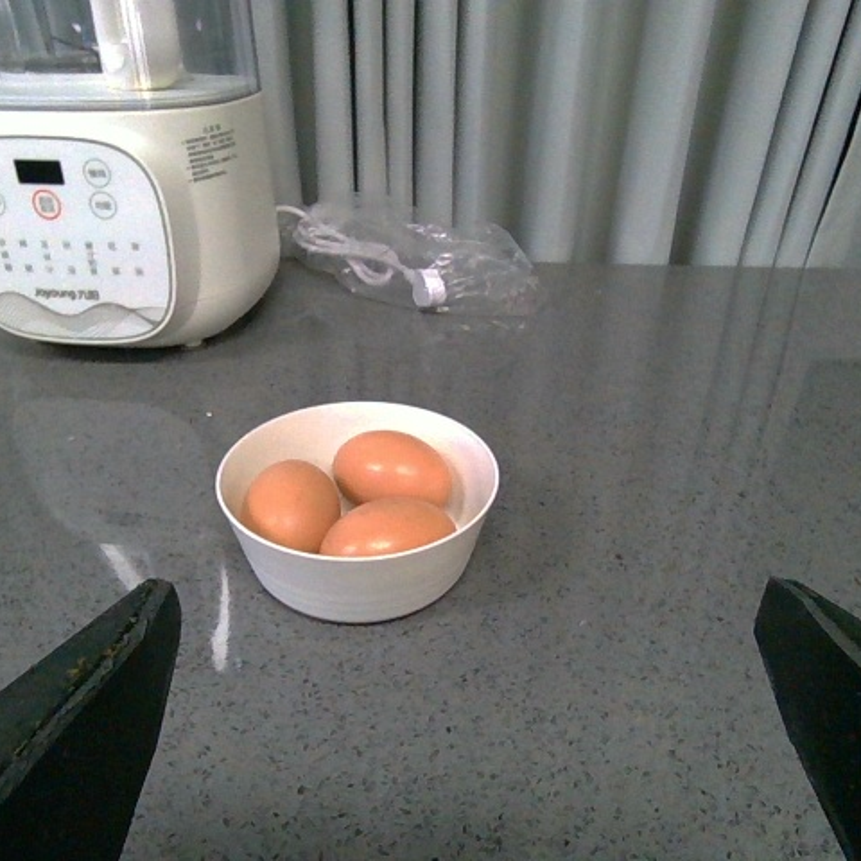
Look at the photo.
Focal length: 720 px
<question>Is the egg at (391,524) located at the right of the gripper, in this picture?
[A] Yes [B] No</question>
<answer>[B]</answer>
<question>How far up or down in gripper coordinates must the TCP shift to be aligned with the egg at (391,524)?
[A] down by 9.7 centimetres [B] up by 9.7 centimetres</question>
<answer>[A]</answer>
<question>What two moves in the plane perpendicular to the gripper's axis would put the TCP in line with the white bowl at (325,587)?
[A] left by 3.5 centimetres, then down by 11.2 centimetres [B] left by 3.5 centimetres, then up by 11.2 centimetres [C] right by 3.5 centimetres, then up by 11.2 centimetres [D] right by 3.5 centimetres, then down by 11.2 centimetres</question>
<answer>[A]</answer>
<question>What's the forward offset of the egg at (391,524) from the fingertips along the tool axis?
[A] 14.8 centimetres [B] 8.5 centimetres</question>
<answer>[A]</answer>
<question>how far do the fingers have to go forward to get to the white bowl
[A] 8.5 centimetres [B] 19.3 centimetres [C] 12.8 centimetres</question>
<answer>[C]</answer>
